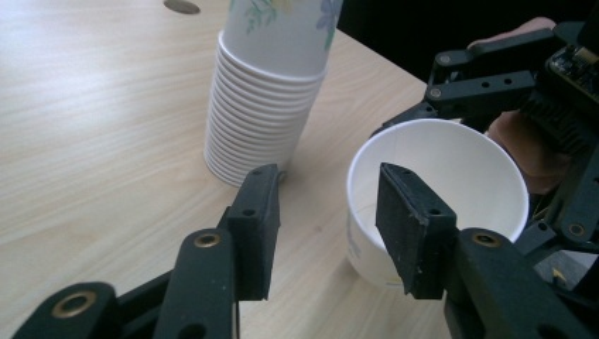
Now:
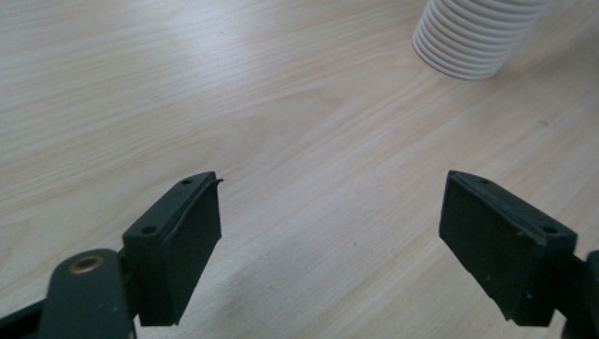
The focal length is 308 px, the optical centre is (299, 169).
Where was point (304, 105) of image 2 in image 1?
[44, 247]
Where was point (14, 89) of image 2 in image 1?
out of view
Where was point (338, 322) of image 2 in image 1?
out of view
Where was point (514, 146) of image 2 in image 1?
[287, 259]
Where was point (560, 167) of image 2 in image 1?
[326, 276]
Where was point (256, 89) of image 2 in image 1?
out of view
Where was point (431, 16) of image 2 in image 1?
[208, 133]
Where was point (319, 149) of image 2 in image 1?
hidden
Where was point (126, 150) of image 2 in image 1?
out of view
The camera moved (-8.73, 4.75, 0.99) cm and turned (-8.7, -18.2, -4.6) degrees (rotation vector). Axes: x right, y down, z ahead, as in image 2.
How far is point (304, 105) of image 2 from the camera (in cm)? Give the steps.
Match in image 1: (44, 247)
Lens distortion: small
Without the rotation = (44, 247) rotated by (8.7, 18.2, 4.6) degrees = (179, 176)
Disparity in x = 179 - 304 = -125 px
Pixels from centre = 179 - 299 = -120 px
Depth = (focal length · move right - pixels from centre · move ahead) / disparity = (308 · (-8.73) - (-120) · 0.99) / (-125) = (-2688.84 - (-118.8)) / (-125) = -2570.04 / (-125) = 20.6 cm
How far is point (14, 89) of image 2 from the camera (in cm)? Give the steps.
Match in image 1: out of view, so can't triangulate
Estimated depth ≈ 18.2 cm
